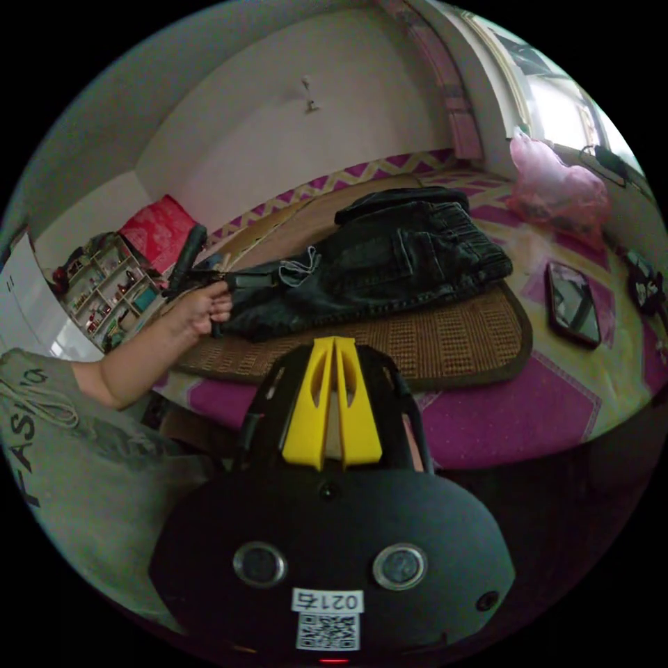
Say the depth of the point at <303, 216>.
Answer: Approx. 116.8 cm.
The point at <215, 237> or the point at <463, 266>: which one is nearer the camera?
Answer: The point at <463, 266>.
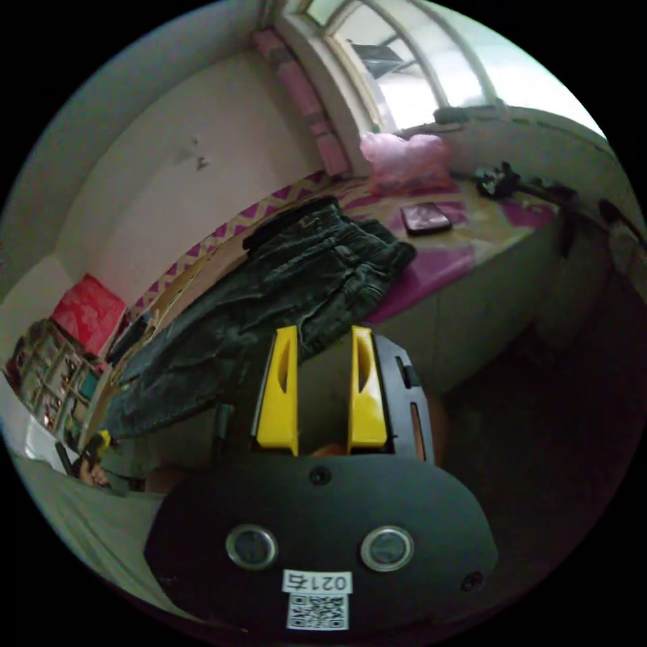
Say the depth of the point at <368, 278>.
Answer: Approx. 31.7 cm.
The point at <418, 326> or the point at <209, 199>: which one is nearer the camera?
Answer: The point at <418, 326>.
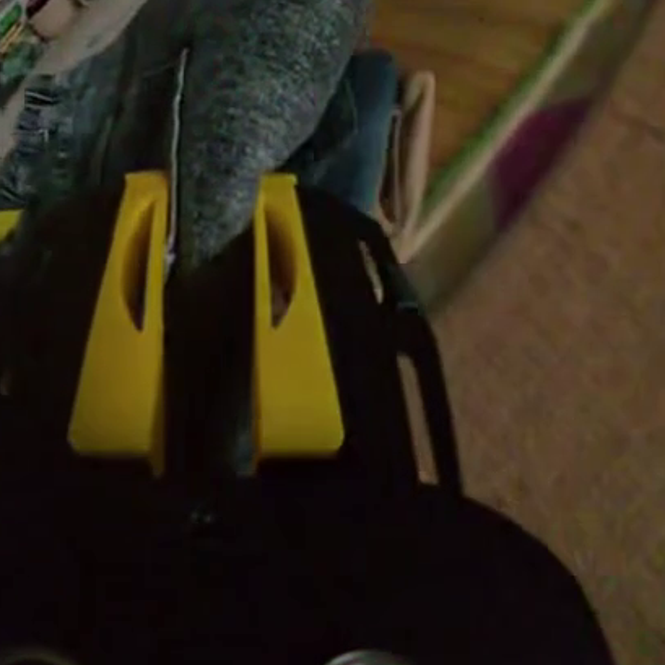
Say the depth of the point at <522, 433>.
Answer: Approx. 35.3 cm.
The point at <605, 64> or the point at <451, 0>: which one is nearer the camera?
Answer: The point at <605, 64>.
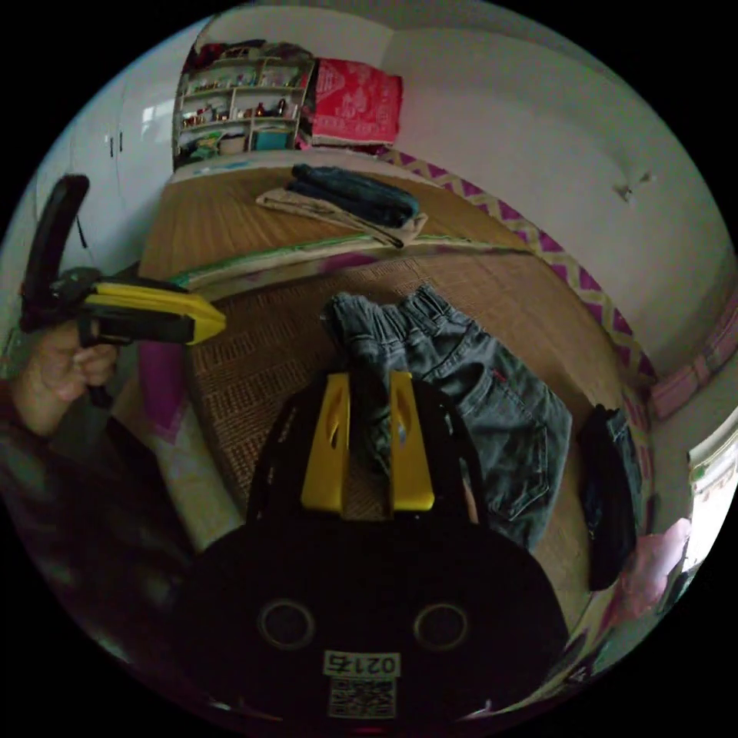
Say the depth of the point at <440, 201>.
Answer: Approx. 105.4 cm.
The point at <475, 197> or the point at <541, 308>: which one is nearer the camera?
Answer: The point at <541, 308>.
